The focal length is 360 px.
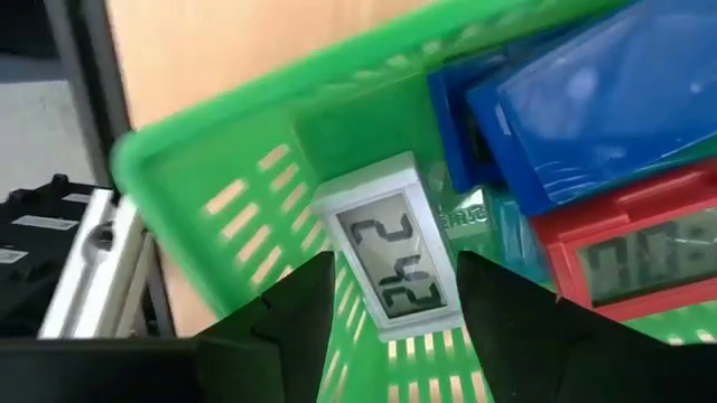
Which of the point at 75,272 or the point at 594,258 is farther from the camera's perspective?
the point at 75,272

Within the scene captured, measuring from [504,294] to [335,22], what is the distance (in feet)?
0.268

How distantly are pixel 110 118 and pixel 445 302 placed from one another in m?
0.125

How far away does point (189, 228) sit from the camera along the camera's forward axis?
68 millimetres

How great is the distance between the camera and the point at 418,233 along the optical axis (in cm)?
10.7

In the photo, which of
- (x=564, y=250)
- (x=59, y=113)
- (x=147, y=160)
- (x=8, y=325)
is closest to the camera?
(x=147, y=160)

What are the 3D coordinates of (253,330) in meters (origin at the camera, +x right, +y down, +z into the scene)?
(-0.018, 0.021, 0.060)

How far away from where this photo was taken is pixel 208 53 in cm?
10.5

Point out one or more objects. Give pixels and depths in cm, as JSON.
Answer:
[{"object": "blue flat block", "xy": [606, 101], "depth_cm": 7.2}, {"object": "green basket", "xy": [224, 191], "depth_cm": 7.9}, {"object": "small white clock", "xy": [385, 252], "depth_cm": 11.2}, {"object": "red flat block", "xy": [627, 258], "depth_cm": 9.0}]

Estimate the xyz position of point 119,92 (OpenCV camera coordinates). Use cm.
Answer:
(-7.6, -3.5, 11.3)

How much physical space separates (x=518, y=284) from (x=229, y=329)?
0.060m

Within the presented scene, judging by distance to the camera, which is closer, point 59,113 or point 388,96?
point 388,96

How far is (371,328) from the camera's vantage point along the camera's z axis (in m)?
0.133

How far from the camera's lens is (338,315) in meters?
0.120

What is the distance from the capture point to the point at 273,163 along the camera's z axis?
4.02 inches

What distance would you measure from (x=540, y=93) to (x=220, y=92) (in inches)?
3.49

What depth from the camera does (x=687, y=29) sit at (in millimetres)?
66

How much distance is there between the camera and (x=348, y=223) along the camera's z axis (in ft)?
0.357
